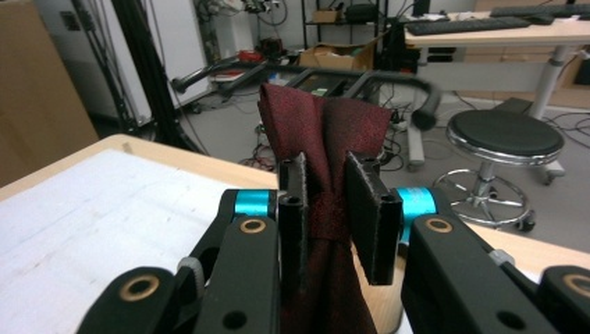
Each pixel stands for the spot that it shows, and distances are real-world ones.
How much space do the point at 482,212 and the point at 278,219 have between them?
1308 millimetres

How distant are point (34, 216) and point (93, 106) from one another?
2.038 meters

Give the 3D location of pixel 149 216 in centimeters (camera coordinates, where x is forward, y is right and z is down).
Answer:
(39.6, -19.1, 6.6)

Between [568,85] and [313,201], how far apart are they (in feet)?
8.283

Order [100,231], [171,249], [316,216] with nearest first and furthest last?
[316,216] → [171,249] → [100,231]

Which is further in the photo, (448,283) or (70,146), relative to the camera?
(70,146)

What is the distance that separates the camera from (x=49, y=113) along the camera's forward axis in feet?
5.140

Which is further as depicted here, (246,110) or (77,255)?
(246,110)

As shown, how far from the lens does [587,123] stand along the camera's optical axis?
1785 millimetres

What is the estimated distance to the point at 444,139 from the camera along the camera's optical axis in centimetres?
172.9

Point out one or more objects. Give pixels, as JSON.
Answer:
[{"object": "dark red tie", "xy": [323, 131]}]

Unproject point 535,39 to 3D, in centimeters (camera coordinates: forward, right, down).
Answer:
(100.8, 80.7, -42.6)

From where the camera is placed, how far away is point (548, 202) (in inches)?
49.67

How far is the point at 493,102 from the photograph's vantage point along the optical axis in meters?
2.111

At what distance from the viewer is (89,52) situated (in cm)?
182.2

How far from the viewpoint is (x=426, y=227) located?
6.7cm

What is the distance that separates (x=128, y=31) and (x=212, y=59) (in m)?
1.660

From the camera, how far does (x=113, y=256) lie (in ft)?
1.124
